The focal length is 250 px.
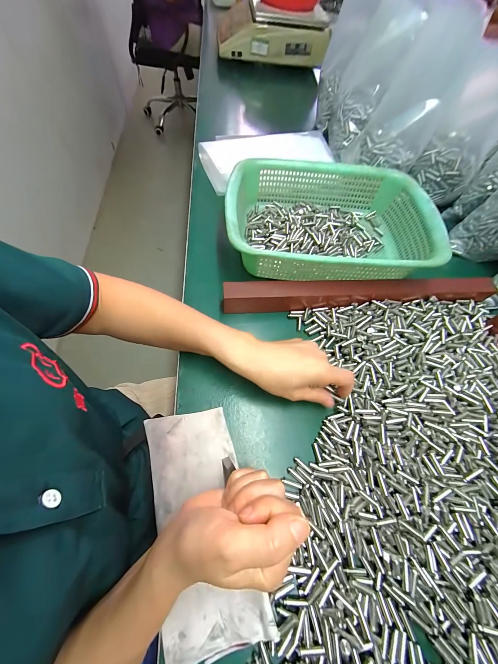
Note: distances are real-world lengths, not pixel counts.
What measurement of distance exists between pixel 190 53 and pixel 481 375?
223.4 cm

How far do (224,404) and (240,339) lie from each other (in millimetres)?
82

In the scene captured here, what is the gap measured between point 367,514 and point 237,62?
43.09 inches

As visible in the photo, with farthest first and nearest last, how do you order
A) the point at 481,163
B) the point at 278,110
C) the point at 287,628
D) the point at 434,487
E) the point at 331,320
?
the point at 278,110, the point at 481,163, the point at 331,320, the point at 434,487, the point at 287,628

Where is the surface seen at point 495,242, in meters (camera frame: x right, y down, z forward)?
(0.393, -0.142, 0.392)

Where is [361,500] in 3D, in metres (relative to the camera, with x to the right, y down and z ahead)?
(0.110, 0.164, 0.239)

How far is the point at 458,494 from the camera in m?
0.248

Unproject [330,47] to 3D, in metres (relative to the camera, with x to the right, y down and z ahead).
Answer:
(0.182, -0.631, 0.544)

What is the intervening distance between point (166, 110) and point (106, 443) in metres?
2.661

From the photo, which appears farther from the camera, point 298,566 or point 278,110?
point 278,110

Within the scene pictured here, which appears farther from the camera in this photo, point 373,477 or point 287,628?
point 373,477

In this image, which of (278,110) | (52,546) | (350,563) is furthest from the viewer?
(278,110)

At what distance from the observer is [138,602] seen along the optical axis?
0.166 meters

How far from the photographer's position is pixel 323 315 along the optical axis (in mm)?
344

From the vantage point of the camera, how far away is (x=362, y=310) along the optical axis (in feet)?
1.125

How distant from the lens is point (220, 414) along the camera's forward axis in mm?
274

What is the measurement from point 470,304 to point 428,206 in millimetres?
158

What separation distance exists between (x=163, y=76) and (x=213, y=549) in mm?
2522

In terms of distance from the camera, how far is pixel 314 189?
43.2 centimetres

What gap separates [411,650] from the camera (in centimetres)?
19.9

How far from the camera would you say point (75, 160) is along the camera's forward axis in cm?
122.9

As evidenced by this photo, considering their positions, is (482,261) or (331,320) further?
(482,261)

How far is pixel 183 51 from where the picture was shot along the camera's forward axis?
1.507 m
